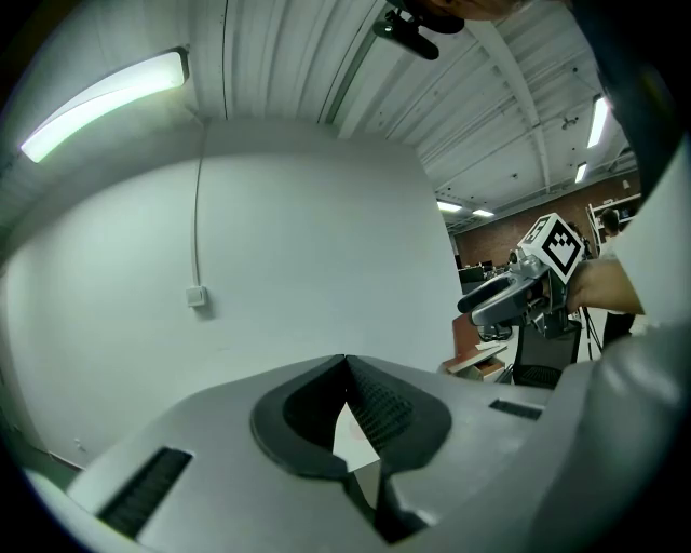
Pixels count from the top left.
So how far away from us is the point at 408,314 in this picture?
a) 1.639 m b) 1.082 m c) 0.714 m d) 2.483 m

b)

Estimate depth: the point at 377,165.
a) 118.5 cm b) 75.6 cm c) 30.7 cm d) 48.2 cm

a)

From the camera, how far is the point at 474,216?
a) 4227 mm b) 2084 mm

a)

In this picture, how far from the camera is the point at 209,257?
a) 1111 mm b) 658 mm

b)

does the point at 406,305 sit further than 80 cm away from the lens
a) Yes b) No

a)

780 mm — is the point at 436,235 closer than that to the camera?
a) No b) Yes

a)

